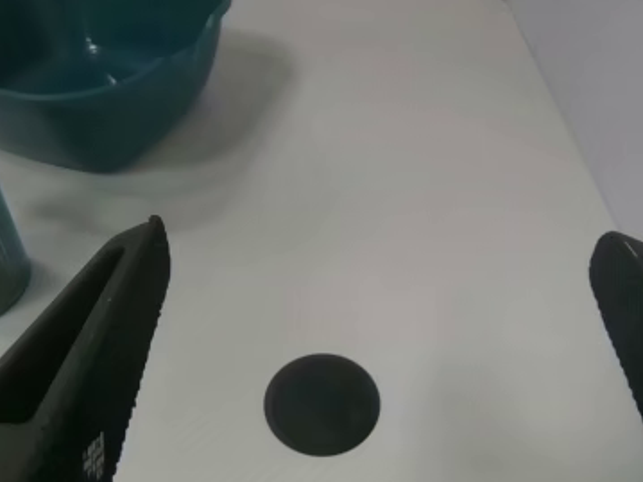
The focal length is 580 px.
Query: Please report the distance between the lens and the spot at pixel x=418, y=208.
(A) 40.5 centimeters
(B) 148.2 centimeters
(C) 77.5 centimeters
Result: (A)
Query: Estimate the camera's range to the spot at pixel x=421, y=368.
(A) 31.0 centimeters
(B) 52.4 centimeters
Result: (A)
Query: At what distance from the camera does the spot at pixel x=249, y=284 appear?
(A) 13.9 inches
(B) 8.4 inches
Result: (A)
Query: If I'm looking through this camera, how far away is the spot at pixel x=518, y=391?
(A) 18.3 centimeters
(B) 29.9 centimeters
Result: (B)
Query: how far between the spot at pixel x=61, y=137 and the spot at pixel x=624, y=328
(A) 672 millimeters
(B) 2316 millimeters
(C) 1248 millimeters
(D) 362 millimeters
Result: (D)
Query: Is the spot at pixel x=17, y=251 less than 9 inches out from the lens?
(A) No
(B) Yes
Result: (A)
